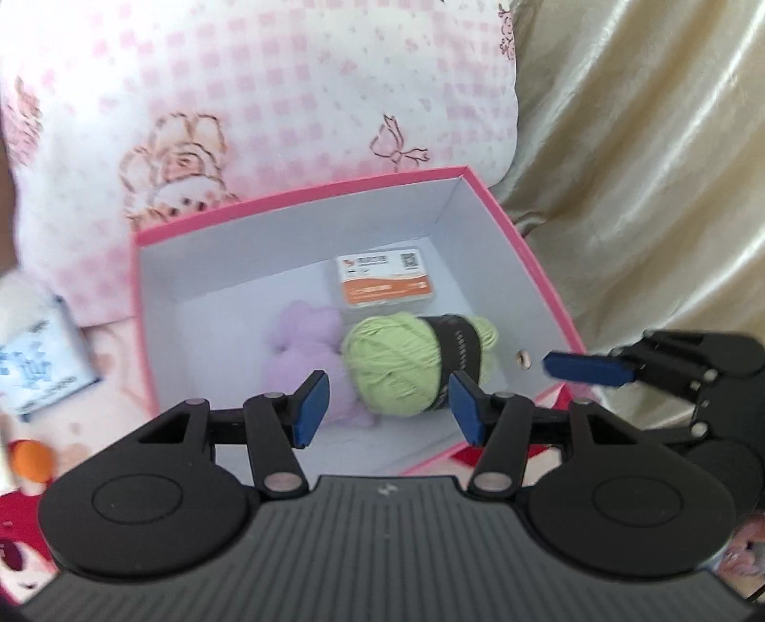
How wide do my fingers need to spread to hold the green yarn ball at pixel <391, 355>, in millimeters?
~65 millimeters
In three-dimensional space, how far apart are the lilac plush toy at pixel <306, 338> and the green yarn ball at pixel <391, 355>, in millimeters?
~72 millimeters
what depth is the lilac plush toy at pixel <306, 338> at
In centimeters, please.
~27.0 centimeters
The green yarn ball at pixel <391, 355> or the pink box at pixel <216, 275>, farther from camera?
the pink box
